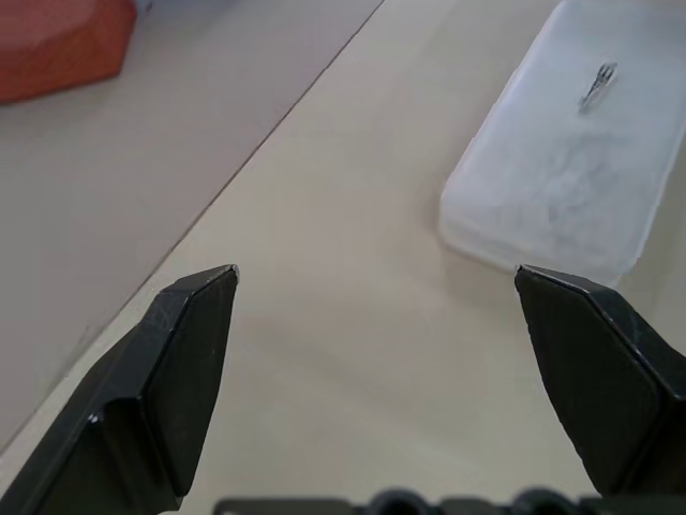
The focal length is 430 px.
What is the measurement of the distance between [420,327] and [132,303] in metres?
0.15

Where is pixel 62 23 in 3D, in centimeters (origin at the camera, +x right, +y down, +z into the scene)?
(-21.7, -18.4, 32.5)

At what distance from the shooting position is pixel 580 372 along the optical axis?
0.252ft

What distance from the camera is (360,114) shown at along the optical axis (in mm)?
274

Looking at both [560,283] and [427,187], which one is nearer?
[560,283]

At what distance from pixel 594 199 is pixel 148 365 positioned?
0.20 meters

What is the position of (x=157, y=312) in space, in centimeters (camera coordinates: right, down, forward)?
(-3.1, 0.9, 7.1)

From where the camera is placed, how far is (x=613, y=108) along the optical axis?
212 mm

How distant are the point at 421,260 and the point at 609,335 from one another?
5.58 inches

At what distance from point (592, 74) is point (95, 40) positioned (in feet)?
1.14

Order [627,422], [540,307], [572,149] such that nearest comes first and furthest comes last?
[627,422], [540,307], [572,149]

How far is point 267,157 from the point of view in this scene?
271 mm

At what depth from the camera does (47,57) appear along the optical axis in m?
0.33

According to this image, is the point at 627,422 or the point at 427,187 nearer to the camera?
the point at 627,422

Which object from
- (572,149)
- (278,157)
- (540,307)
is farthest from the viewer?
(278,157)

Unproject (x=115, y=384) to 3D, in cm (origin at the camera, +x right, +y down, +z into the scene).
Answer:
(-3.2, 1.8, 5.9)

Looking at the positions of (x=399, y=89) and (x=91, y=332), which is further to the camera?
(x=399, y=89)

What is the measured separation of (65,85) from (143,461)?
38.7 centimetres

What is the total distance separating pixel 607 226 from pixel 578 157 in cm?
3.9

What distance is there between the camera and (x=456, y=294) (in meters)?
0.20

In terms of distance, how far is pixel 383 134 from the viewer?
0.26m

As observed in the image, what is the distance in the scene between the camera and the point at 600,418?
71 mm

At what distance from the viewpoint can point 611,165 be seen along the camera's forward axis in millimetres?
197
